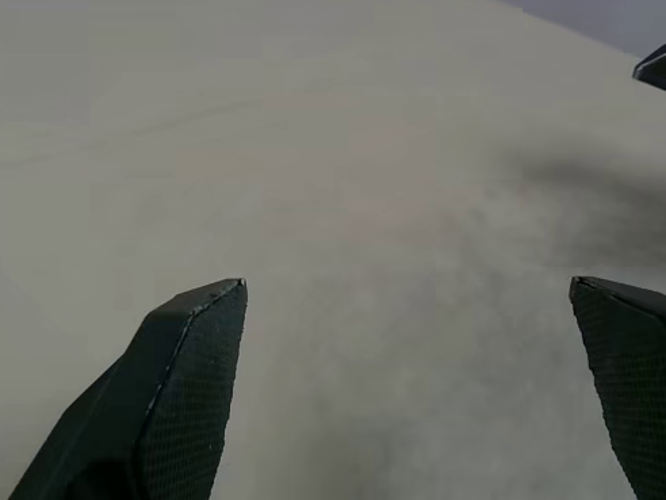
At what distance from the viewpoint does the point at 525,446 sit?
0.547ft

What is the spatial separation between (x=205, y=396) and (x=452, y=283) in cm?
15.8

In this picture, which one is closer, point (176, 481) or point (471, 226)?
point (176, 481)

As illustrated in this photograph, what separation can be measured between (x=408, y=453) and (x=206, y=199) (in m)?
0.14

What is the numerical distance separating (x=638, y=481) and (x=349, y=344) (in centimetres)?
11.7

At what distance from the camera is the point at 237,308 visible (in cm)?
9.9

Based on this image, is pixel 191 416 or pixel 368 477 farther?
pixel 368 477

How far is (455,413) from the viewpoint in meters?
0.17

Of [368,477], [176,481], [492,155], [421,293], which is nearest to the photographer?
[176,481]

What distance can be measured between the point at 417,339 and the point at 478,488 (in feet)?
0.19

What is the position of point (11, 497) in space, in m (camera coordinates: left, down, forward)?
(0.034, 0.027, 0.057)

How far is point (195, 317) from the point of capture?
0.08 m

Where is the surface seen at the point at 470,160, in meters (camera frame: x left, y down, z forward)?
(-0.079, -0.052, 0.306)

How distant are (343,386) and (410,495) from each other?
4.0cm

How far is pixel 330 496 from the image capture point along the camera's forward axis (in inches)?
5.69

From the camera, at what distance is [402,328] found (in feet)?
0.65

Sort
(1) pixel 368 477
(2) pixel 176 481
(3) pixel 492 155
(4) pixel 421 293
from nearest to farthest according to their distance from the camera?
(2) pixel 176 481 → (1) pixel 368 477 → (4) pixel 421 293 → (3) pixel 492 155

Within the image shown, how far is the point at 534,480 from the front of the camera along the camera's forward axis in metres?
0.16

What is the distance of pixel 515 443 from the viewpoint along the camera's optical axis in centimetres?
16.7

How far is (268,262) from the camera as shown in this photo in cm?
21.6

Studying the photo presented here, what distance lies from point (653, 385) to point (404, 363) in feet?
0.38

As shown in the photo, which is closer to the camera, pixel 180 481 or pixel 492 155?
pixel 180 481

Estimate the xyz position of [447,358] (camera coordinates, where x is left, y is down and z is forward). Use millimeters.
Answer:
(-41, 39, 190)
